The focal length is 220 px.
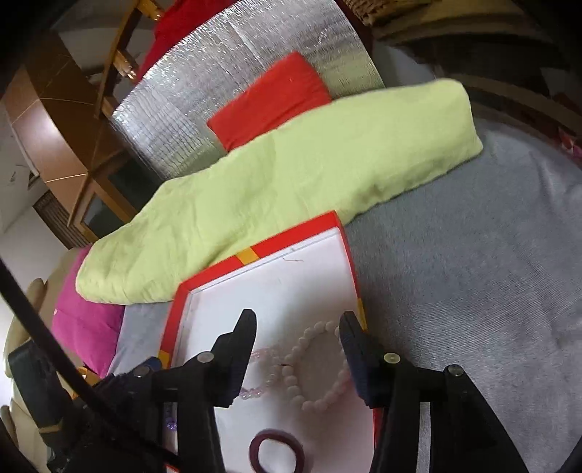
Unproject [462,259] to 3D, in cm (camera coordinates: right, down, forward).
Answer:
(14.4, 0.3, 15.3)

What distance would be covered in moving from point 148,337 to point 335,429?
0.379 m

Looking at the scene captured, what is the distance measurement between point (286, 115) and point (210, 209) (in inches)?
17.53

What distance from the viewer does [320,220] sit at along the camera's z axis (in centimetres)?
23.9

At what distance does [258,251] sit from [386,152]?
0.620ft

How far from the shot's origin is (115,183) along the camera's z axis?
679 millimetres

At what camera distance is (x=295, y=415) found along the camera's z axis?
13.9 centimetres

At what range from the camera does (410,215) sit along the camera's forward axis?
21.4 cm

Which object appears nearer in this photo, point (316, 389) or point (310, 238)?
point (316, 389)

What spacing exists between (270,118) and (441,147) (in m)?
0.562

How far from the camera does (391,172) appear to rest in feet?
0.686

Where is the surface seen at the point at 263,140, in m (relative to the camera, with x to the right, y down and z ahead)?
(-0.053, -0.190, 0.331)

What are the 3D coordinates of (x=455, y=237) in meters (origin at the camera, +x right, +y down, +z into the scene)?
(0.150, -0.018, 0.169)

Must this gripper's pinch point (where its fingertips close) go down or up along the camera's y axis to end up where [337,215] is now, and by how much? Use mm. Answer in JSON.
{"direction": "up", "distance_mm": 78}

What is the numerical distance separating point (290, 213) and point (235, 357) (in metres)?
0.203

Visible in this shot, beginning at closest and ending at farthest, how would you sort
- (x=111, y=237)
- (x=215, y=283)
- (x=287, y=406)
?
(x=287, y=406), (x=215, y=283), (x=111, y=237)

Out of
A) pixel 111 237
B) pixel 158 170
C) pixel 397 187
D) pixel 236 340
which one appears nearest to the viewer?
pixel 236 340

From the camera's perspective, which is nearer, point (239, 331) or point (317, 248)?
point (239, 331)

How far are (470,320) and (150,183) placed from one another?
1.151 meters

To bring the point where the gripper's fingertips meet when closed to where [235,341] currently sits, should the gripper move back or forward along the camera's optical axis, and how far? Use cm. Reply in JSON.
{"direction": "back", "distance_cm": 3.9}

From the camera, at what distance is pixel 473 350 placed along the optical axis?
108mm

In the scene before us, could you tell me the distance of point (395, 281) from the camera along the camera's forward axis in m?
0.180

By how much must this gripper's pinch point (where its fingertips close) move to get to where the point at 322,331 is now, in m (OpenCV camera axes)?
(0.021, 0.026, 0.049)

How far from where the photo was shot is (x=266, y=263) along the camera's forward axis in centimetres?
27.7

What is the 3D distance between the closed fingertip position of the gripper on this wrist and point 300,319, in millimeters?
73

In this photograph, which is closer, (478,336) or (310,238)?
(478,336)

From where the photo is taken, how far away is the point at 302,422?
0.133 metres
